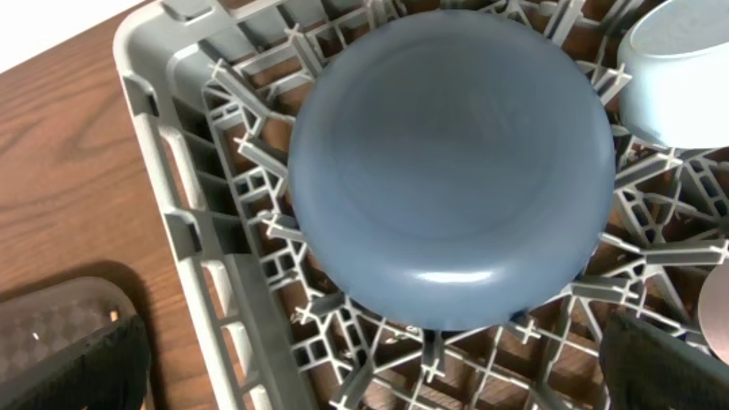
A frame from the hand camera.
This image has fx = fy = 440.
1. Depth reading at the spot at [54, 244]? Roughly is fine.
38 cm.
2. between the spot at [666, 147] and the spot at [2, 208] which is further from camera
The spot at [2, 208].
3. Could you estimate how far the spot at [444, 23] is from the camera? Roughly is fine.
24 cm.
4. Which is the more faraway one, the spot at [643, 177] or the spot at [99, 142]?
The spot at [99, 142].
